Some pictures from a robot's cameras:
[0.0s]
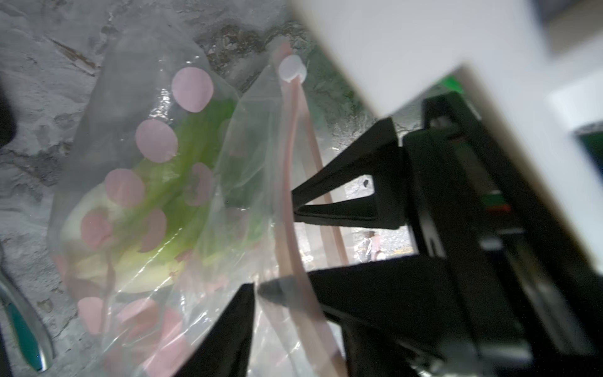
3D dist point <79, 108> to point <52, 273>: 164 mm
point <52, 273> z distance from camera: 221 mm
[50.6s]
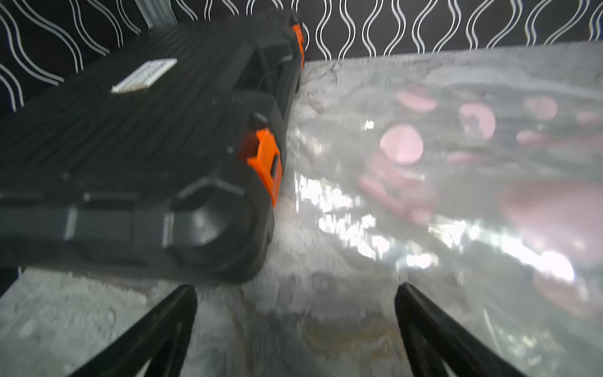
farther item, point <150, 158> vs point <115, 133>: Point <115, 133>
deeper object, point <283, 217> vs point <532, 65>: Point <532, 65>
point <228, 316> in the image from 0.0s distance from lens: 74 mm
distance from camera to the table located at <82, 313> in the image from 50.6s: 152 mm
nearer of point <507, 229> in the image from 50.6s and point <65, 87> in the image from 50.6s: Point <507, 229> in the image from 50.6s
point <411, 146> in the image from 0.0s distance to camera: 86 mm
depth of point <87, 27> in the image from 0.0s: 216 mm
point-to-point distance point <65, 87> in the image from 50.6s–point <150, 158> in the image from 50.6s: 203 mm
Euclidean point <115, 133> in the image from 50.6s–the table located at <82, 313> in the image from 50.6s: 124 mm
